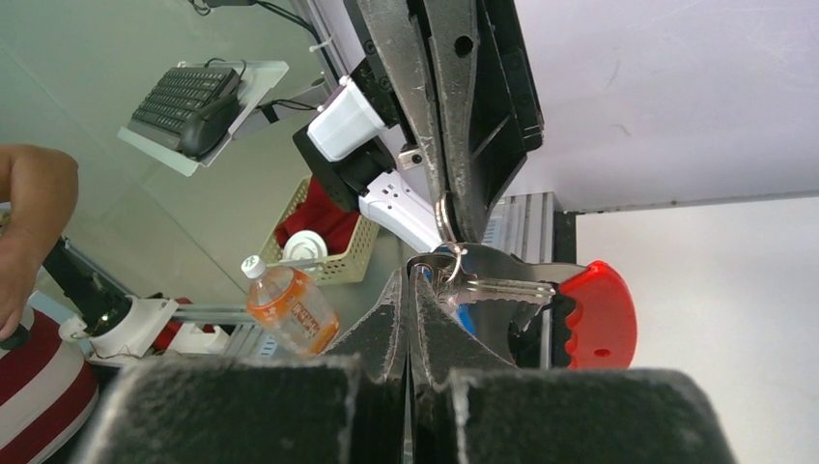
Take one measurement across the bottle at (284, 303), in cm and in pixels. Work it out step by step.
Real size ≈ 9.6 cm
Edge pixels: (262, 326), (310, 279)
Size in pixels = √((310 − 262)² + (326 − 279)²) = 67 px
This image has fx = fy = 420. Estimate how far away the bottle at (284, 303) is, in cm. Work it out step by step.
Depth = focal length × real size / size in pixels = 420 × 9.6 / 67 = 60.2 cm
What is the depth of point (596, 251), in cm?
65.3
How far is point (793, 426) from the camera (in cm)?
41.9
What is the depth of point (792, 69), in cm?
53.6
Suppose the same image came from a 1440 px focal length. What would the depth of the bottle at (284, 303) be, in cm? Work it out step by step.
Depth = focal length × real size / size in pixels = 1440 × 9.6 / 67 = 206.3 cm
